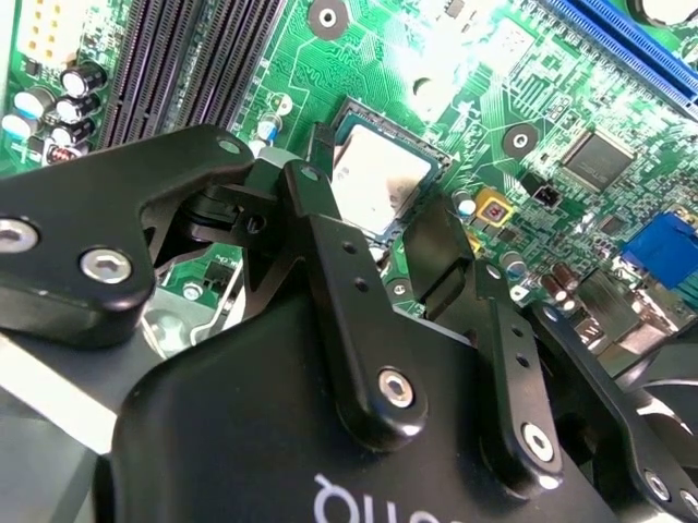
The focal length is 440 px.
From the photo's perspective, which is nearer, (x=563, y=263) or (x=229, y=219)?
(x=229, y=219)

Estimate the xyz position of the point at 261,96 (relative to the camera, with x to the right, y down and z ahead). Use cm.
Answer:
(-2.8, -5.3, 13.9)

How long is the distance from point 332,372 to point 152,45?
111 millimetres

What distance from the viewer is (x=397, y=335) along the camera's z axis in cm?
7.8

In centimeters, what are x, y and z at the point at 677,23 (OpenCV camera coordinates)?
(9.5, -6.8, 12.2)

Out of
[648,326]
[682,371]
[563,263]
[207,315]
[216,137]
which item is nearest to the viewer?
[216,137]

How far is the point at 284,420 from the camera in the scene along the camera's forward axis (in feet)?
0.20

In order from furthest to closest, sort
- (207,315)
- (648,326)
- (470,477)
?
1. (207,315)
2. (648,326)
3. (470,477)

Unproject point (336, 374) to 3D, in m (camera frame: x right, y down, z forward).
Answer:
(-0.002, 0.019, 0.070)

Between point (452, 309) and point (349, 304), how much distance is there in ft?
0.17

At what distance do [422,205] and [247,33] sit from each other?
3.19 inches

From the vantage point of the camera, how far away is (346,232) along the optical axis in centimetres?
9.6

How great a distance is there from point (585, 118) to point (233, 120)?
0.384 ft

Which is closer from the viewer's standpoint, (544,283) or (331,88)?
(331,88)

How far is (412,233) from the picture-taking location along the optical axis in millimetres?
159

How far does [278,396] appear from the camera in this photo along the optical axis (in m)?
0.07

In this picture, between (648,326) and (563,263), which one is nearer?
(648,326)

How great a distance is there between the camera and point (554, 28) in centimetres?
12.8

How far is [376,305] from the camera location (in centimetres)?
8.2

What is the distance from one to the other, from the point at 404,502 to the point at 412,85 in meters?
0.12

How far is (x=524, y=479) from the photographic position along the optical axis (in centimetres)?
7.0

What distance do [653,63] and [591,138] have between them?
27mm

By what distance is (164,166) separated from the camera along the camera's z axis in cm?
9.0
